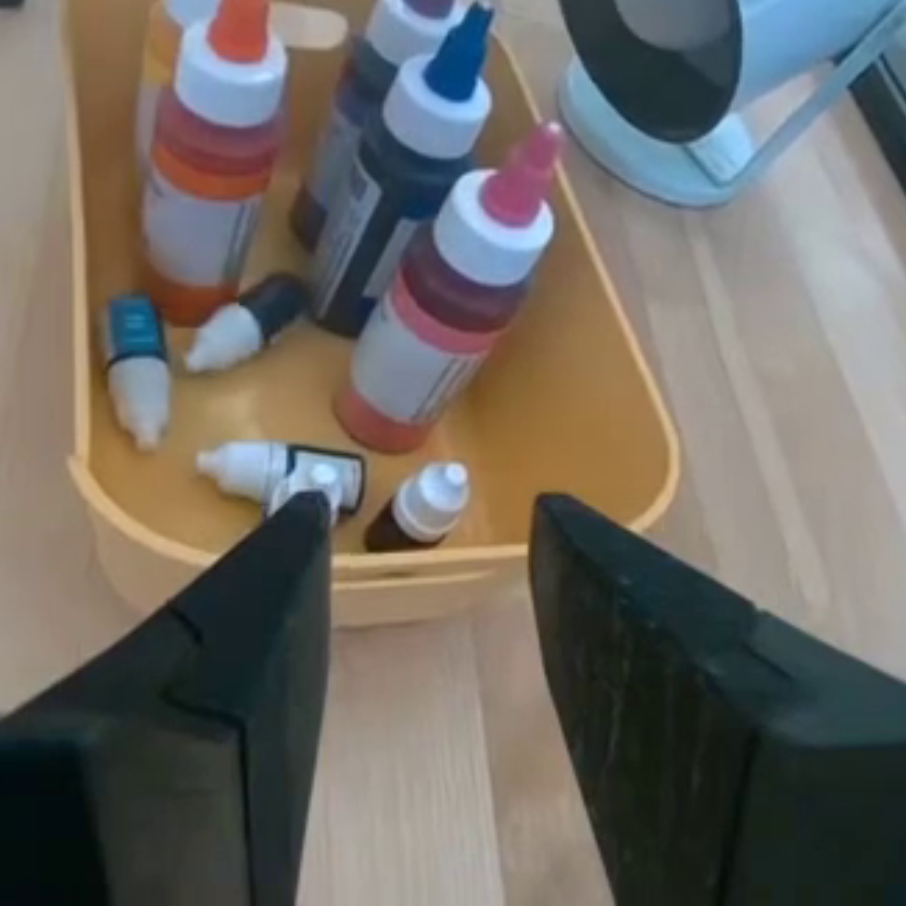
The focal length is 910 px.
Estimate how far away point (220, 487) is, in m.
0.270
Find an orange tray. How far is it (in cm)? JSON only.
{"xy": [557, 423], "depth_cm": 26.3}
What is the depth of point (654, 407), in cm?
22.7
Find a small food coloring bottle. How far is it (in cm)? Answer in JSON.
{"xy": [451, 304], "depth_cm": 23.6}
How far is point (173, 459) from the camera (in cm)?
27.2
